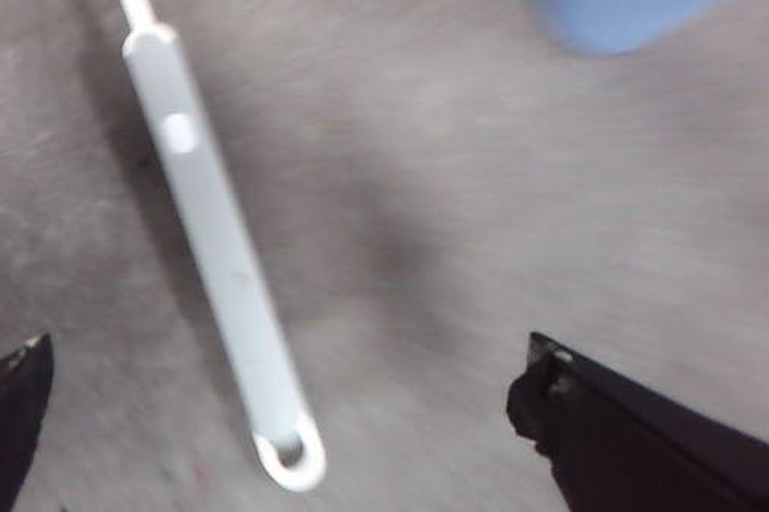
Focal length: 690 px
Would you say the handle at (x=225, y=272) is left or right of the gripper?
For the handle at (x=225, y=272), it's left.
fingertips to the handle at (x=225, y=272), forward component along the gripper's axis only? Roughly is fine.
11 cm along the approach axis.
